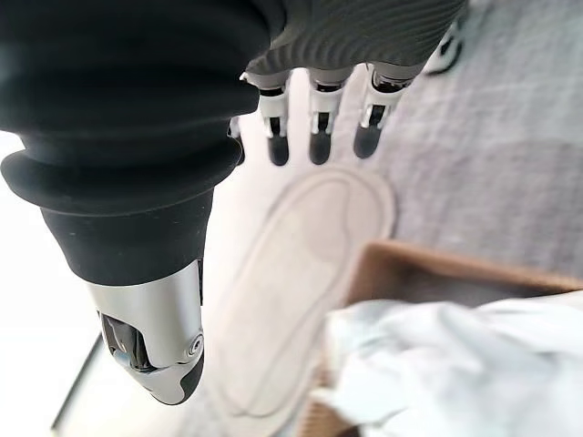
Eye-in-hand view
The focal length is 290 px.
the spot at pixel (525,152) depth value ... 0.50 meters
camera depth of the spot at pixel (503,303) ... 0.25 meters
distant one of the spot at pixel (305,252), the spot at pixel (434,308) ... the spot at pixel (305,252)
